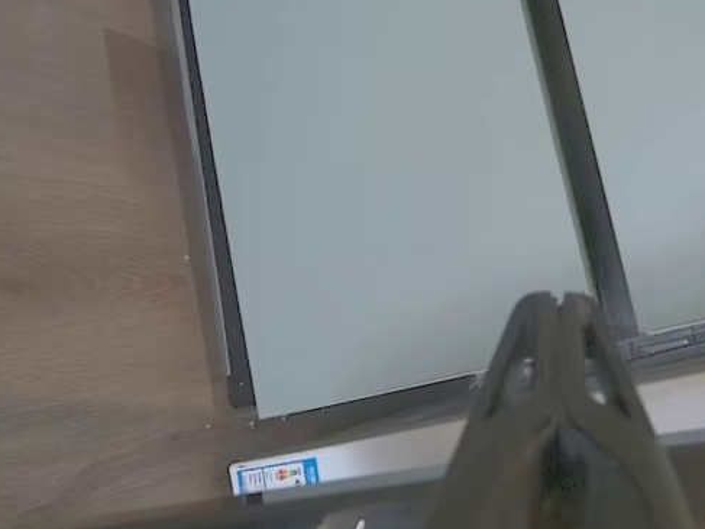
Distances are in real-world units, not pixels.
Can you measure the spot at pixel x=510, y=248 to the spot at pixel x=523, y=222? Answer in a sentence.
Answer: A straight line from the spot at pixel x=510, y=248 to the spot at pixel x=523, y=222 would be 2.4 centimeters long.
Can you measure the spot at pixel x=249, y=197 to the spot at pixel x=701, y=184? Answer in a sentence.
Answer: A straight line from the spot at pixel x=249, y=197 to the spot at pixel x=701, y=184 would be 45.1 centimeters long.
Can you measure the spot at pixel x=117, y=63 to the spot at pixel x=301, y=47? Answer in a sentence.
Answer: A straight line from the spot at pixel x=117, y=63 to the spot at pixel x=301, y=47 would be 24.3 centimeters long.
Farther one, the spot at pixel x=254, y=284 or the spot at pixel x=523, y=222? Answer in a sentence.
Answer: From the camera's viewpoint, the farther of the spot at pixel x=254, y=284 and the spot at pixel x=523, y=222 is the spot at pixel x=254, y=284.
